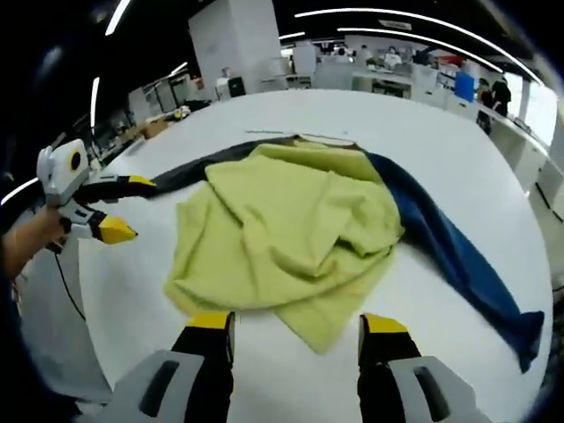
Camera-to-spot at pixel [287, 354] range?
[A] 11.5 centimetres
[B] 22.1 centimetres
A
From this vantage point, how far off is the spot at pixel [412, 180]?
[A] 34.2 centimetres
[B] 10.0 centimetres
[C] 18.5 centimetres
C
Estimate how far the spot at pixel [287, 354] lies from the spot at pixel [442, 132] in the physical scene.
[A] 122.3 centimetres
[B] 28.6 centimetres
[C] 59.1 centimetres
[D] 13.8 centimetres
C
